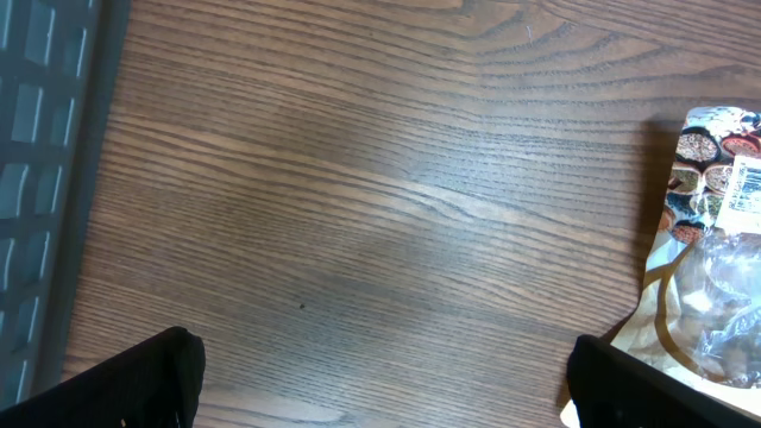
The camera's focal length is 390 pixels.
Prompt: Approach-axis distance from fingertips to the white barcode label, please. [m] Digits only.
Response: 0.112

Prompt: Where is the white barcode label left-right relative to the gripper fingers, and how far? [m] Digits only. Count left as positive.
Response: -0.191

